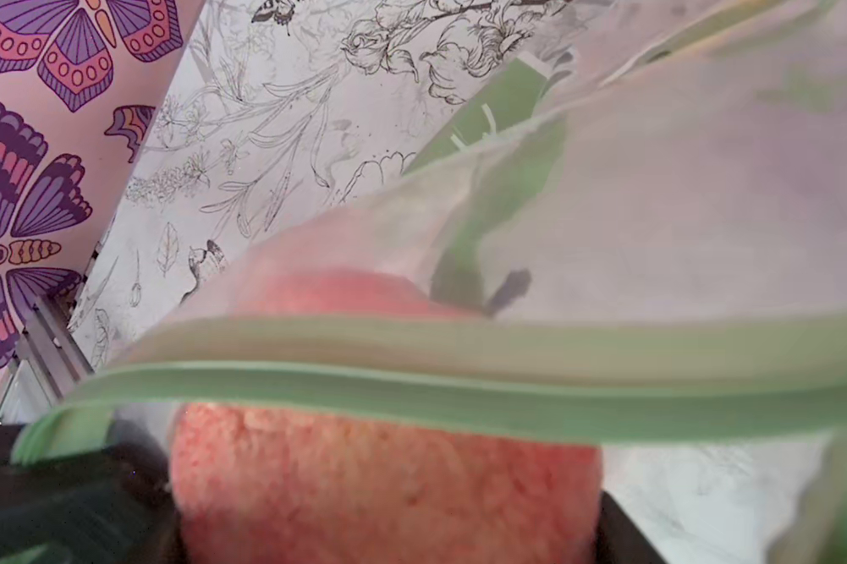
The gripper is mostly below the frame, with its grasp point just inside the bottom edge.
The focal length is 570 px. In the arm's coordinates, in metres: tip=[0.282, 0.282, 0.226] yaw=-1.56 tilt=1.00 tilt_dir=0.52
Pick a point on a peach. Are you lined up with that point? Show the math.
Peach: pixel (380, 539)
Where the gripper would land if lowered straight down: (390, 529)
Offset right in the picture ≈ 0.014 m
Offset up in the picture ≈ 0.003 m
Picture right, in the arm's axes = (cos(yaw), sin(yaw)) = (cos(-1.56), sin(-1.56)) = (0.011, -1.000)
Picture up, in the arm's axes = (-sin(yaw), cos(yaw)) = (1.000, 0.011)
Move = offset right × picture right + offset up × picture up = 0.014 × (0.011, -1.000) + 0.003 × (1.000, 0.011) = (0.003, -0.014) m
Target = tip + move = (0.282, 0.282) + (0.003, -0.014) = (0.285, 0.268) m
Distance to move = √(0.003² + (-0.014)²) = 0.014 m
Lined up (within 0.02 m)? 0.014 < 0.02, so yes
